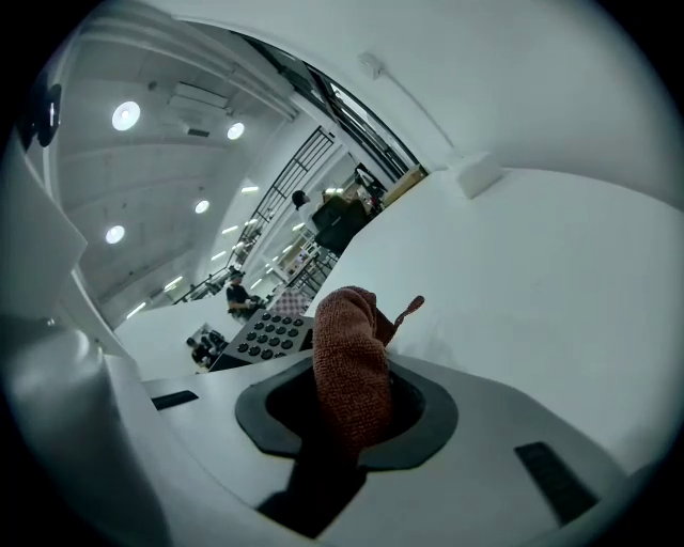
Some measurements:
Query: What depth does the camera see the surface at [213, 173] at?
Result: 370 cm
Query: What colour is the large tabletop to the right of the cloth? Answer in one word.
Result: White
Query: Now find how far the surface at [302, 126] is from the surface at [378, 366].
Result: 607 cm
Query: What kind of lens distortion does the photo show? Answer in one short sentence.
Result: The photo has strong fisheye distortion with dark, rounded corners.
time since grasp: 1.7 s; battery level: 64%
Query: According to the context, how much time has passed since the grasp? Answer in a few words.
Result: 1.7 seconds
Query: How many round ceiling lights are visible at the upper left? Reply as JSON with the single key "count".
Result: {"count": 4}
